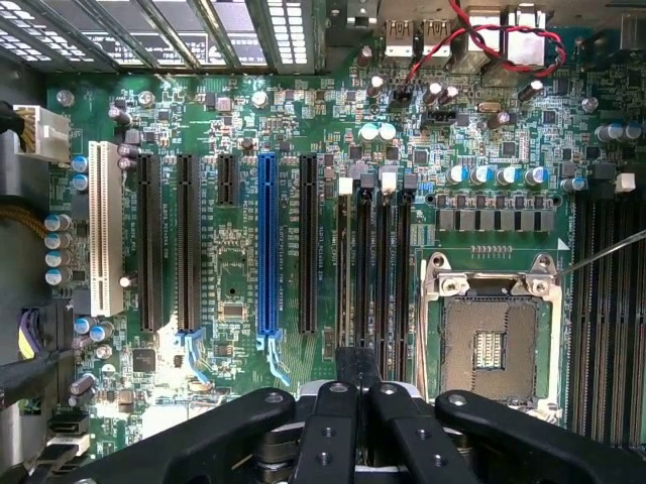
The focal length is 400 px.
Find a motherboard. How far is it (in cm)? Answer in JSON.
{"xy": [273, 222], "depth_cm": 19.9}
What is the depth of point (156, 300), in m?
0.20
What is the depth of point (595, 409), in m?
0.21
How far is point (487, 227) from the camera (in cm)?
20.2
